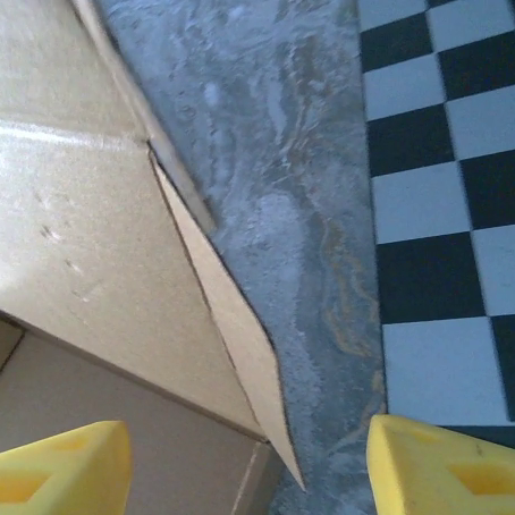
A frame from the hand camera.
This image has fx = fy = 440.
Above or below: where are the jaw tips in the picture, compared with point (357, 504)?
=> above
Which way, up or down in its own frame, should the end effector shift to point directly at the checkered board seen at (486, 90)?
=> up
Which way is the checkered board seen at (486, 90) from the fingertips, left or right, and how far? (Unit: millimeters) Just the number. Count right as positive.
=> 121
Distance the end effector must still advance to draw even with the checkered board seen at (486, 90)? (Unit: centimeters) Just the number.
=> 17
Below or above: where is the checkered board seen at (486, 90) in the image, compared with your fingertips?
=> above
